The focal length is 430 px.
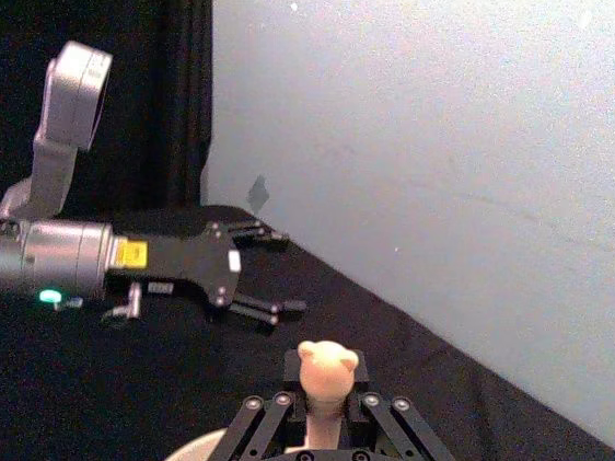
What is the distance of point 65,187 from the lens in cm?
25.5

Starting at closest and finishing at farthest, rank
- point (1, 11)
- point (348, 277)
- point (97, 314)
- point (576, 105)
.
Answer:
point (576, 105)
point (97, 314)
point (348, 277)
point (1, 11)

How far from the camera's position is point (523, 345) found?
1.501ft

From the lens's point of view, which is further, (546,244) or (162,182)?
(162,182)

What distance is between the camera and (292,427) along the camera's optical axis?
131mm

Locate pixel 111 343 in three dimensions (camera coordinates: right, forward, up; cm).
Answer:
(-19.8, 43.1, -11.4)

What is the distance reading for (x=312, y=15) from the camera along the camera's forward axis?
638 millimetres

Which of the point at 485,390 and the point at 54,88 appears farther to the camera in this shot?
the point at 485,390

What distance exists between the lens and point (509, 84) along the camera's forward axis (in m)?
0.433

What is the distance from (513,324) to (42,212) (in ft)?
1.471

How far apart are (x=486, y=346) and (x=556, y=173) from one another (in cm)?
20.6

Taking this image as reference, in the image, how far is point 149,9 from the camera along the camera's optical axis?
0.826 metres

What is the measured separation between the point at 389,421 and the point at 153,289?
237mm

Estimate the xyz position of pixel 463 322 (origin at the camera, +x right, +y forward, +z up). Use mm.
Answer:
(184, 510, -109)

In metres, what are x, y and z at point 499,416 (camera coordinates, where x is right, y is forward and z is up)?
(0.184, 0.413, -0.178)

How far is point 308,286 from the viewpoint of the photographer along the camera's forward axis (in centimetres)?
60.3

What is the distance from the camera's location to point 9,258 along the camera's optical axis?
0.273 meters

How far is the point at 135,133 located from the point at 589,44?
789 millimetres

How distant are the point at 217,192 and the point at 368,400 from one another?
33.38 inches

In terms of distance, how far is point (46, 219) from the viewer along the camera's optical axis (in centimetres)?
29.6

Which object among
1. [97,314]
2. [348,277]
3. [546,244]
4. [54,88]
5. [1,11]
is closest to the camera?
[54,88]

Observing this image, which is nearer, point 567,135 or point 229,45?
point 567,135

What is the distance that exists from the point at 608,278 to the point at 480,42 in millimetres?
265
